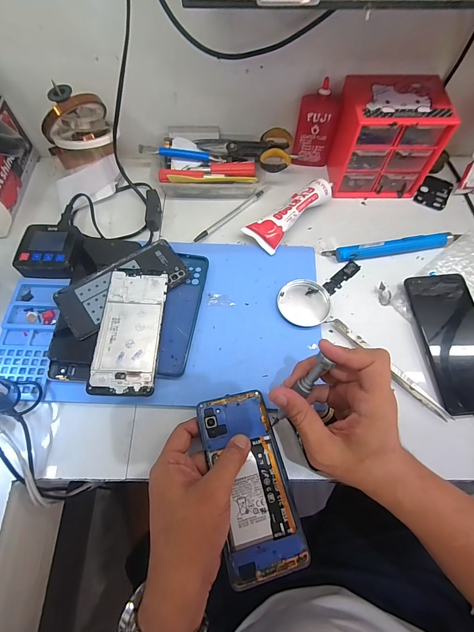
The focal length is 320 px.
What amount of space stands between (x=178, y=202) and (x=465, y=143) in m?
0.46

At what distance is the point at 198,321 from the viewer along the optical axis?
388 mm

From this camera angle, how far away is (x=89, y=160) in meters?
0.45

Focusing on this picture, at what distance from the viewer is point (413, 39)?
0.40 meters

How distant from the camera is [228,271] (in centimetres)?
42.1

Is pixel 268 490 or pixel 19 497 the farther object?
pixel 19 497

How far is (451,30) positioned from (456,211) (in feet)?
0.73

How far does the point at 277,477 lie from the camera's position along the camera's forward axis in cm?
30.4

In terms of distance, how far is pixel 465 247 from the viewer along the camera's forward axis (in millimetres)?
430

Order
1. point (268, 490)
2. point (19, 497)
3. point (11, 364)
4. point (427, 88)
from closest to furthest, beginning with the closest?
point (268, 490)
point (19, 497)
point (11, 364)
point (427, 88)

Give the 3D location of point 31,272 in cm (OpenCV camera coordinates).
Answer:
(-24.9, -5.3, 38.4)

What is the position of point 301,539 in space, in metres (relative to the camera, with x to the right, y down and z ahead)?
(0.058, 0.200, 0.282)

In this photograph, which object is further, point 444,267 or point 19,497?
point 444,267

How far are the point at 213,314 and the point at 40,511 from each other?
0.986ft

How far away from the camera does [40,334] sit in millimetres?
378

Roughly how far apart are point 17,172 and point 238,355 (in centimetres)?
43.1

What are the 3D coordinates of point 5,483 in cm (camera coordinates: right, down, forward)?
(-23.4, 16.9, 31.9)

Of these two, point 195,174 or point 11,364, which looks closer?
point 11,364

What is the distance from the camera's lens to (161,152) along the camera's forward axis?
0.47m

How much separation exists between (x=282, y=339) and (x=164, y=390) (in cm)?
14.7

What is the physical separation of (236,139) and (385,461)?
47.4 cm

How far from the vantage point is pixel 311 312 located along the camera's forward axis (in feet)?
1.29

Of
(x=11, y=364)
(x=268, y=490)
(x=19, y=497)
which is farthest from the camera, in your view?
(x=11, y=364)
